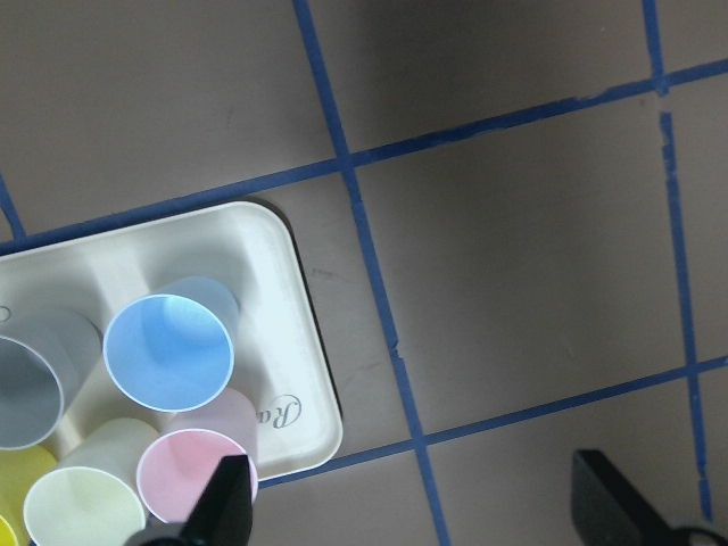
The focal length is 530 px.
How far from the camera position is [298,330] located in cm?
41.0

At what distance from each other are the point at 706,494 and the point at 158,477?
1.555 ft

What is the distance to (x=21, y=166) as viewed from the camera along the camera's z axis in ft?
1.208

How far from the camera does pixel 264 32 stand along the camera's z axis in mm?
358

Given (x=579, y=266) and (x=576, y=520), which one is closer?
(x=576, y=520)

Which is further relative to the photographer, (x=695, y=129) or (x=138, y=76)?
(x=695, y=129)

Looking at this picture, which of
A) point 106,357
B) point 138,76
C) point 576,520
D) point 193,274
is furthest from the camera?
point 193,274

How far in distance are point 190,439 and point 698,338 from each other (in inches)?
16.48

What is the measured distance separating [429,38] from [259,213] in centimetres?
17.1

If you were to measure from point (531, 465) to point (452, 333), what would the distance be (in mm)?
145

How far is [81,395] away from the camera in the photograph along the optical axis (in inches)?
16.05

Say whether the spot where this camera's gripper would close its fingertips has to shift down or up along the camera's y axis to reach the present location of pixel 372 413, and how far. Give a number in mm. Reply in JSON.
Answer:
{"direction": "down", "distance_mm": 57}

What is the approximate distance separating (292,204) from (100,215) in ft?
0.453

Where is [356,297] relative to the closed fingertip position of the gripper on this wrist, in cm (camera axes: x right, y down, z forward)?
(-2.1, -4.0, 25.0)

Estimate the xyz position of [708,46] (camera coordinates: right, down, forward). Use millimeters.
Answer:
(249, -167, 382)

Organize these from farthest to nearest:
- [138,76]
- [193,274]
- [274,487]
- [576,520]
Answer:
[274,487]
[193,274]
[138,76]
[576,520]

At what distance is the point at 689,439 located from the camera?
465 millimetres

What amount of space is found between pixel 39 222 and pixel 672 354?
508 millimetres

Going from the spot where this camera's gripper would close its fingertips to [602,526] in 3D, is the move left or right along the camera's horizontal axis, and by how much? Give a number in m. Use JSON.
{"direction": "right", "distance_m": 0.044}

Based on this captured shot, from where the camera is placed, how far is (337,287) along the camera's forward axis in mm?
407

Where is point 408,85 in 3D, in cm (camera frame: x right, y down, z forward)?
(3.0, -13.4, 37.4)

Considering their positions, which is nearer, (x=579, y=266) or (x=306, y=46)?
(x=306, y=46)

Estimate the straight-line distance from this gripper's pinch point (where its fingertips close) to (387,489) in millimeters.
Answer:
321

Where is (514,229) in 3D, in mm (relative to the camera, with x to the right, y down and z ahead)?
(113, -35, 406)

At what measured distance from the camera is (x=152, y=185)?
37.8 centimetres

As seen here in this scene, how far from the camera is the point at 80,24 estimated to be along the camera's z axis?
0.349m

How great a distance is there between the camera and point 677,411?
17.99 inches
